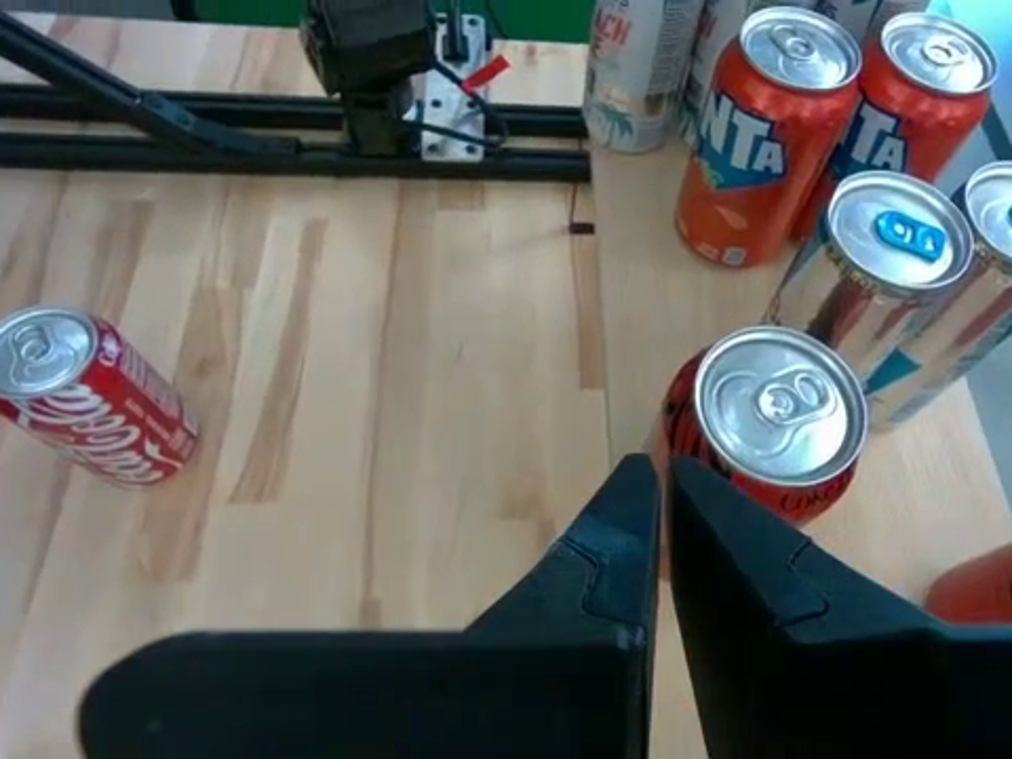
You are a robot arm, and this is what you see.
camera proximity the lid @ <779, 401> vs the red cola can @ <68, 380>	lid
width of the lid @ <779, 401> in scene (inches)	2.1
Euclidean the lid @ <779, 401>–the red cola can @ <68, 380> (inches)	13.6
